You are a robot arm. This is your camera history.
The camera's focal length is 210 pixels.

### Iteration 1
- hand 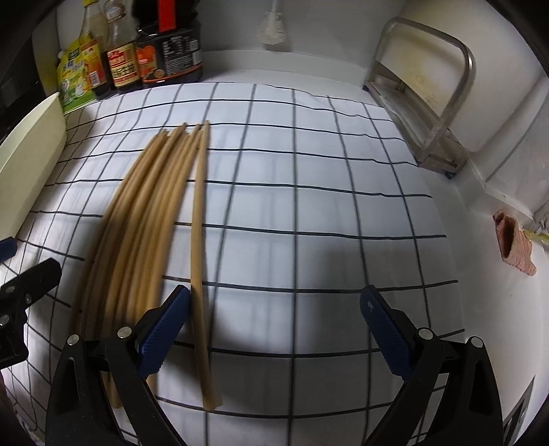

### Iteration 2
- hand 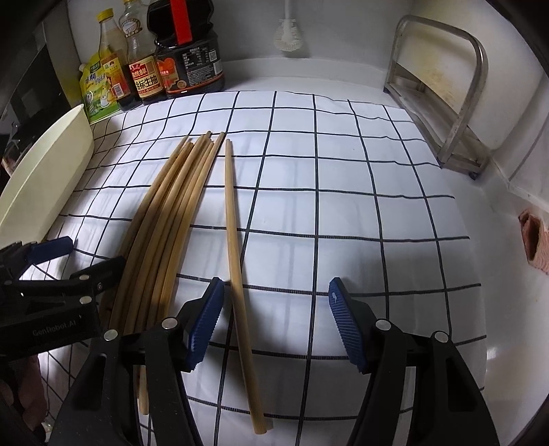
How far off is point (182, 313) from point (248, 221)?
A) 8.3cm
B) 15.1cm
A
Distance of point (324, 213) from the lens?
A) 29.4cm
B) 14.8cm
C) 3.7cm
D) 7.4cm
B
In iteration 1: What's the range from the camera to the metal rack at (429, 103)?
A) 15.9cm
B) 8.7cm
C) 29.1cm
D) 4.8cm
A
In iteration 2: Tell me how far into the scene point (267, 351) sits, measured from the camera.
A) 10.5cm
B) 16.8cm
A
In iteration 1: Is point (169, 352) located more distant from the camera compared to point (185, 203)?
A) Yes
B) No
B
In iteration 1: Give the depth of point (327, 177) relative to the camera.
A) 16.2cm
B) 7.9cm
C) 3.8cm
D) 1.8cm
A
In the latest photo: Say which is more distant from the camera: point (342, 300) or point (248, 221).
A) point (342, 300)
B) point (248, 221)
B
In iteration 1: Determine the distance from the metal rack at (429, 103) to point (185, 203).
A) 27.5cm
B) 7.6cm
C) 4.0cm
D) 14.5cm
A
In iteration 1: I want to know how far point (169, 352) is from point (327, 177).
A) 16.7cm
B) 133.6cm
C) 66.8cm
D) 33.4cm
A
